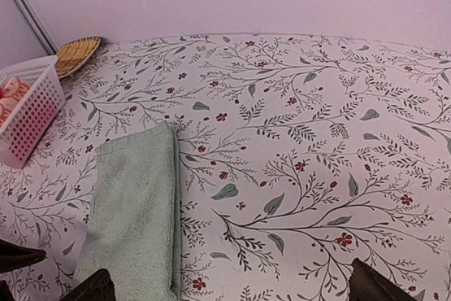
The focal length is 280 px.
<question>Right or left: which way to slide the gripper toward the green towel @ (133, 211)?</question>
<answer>left</answer>
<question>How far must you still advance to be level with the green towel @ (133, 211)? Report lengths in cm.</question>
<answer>19.3</answer>
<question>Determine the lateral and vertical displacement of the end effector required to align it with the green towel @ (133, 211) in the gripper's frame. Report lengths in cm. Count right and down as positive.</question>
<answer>-11.7, 12.5</answer>
